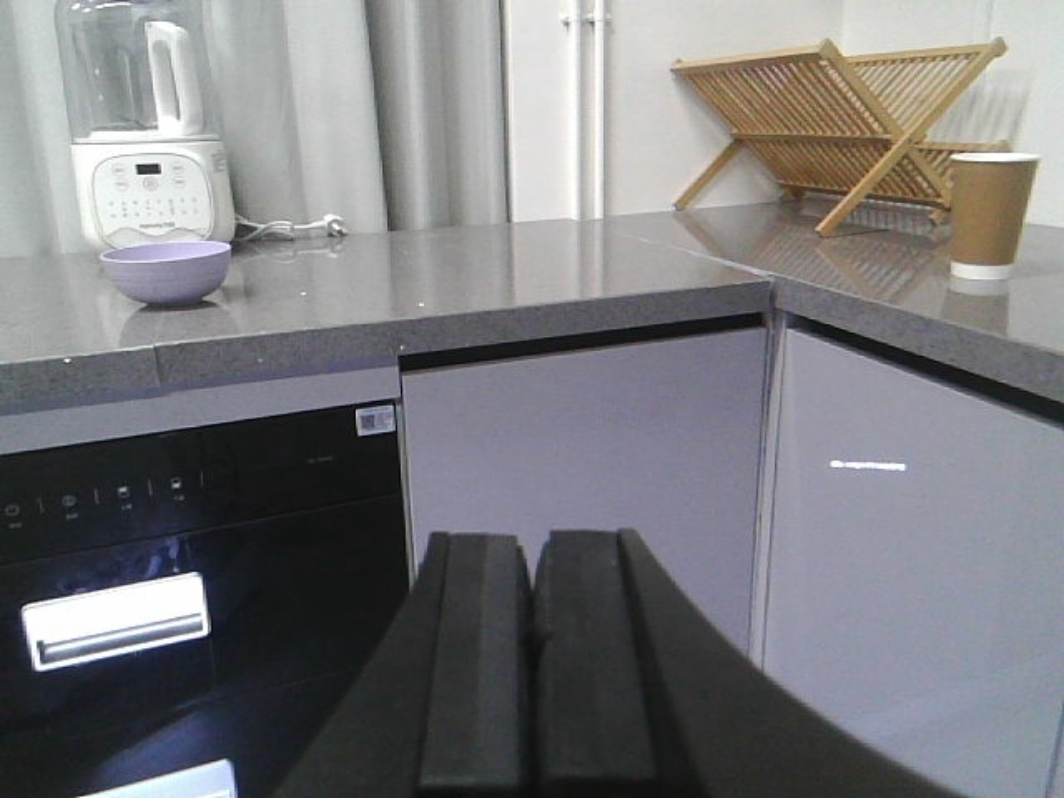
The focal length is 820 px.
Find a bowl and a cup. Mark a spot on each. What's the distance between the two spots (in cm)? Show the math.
Bowl: at (175, 273), depth ≈ 87.4 cm
Cup: at (991, 182), depth ≈ 89.1 cm
Offset in the image plane ≈ 87.3 cm
Depth offset = 89.1 - 87.4 = 1.7 cm
Distance = √(offset in the image plane² + depth offset²) = √(87.3² + 1.7²) = 87.3 cm
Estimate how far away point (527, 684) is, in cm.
8.3
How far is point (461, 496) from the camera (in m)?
0.94
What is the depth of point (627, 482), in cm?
101.6
